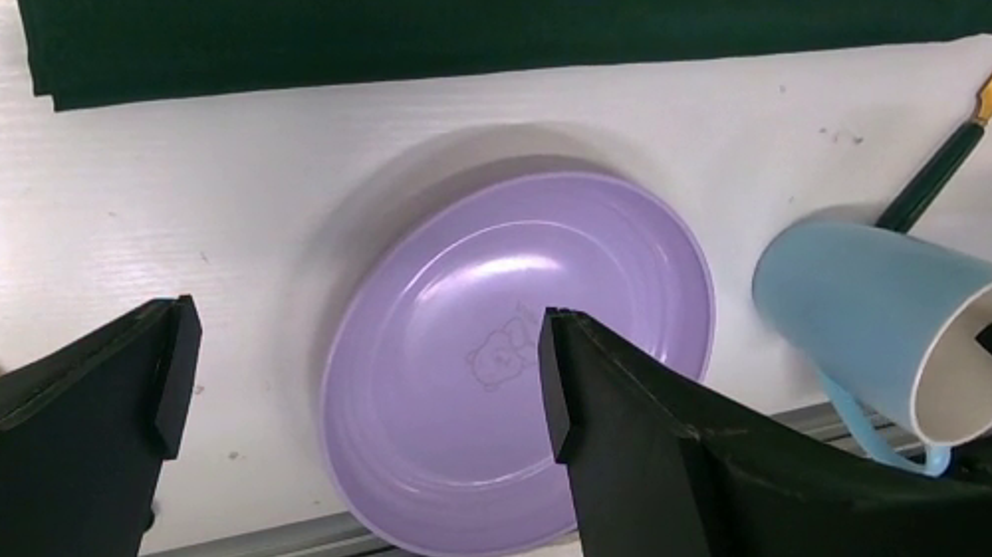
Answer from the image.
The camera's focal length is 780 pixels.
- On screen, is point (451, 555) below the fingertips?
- Yes.
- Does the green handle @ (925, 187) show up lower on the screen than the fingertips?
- No.
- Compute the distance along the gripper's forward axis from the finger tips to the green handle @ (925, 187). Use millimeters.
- Looks like 207 millimeters.
